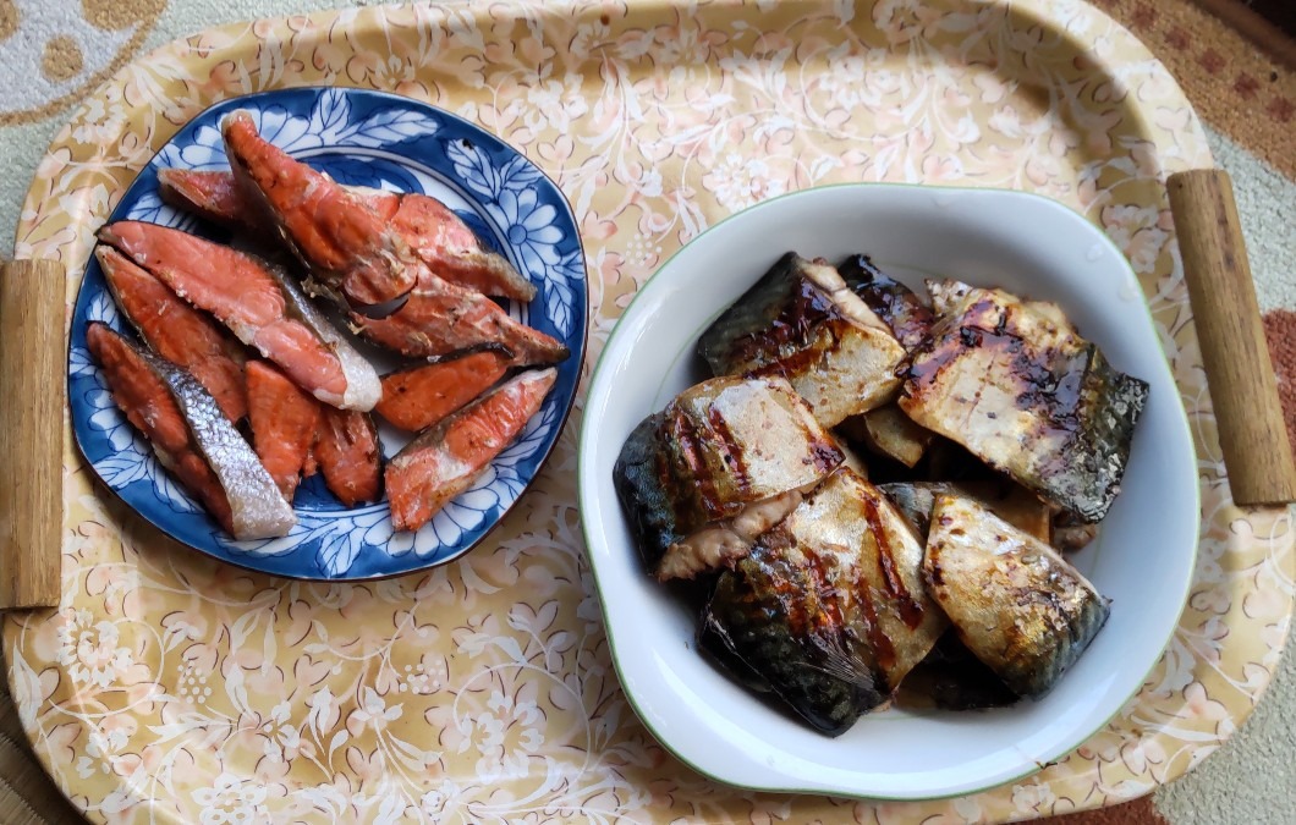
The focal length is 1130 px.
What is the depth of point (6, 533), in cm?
41.0
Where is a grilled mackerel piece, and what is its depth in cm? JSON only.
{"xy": [827, 605], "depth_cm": 36.6}
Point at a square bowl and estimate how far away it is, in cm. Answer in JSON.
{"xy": [1114, 557], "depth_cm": 39.5}
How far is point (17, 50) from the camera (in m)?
0.48
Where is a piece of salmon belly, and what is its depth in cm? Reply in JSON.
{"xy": [241, 303], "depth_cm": 42.6}
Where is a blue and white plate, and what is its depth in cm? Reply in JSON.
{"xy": [367, 161], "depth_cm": 45.0}
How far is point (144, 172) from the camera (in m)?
0.43
